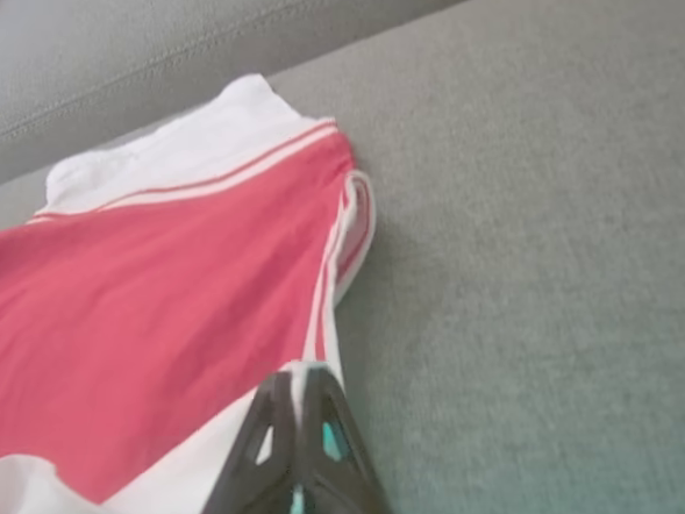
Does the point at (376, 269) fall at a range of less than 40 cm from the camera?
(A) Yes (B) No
A
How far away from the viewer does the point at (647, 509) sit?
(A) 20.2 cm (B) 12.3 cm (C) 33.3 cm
B
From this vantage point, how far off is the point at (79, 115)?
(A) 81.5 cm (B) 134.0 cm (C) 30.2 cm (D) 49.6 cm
D
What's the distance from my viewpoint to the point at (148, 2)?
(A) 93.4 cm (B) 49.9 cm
B
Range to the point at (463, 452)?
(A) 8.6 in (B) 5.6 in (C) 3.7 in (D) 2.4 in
B
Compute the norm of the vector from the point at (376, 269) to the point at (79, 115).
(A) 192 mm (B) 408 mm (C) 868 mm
B
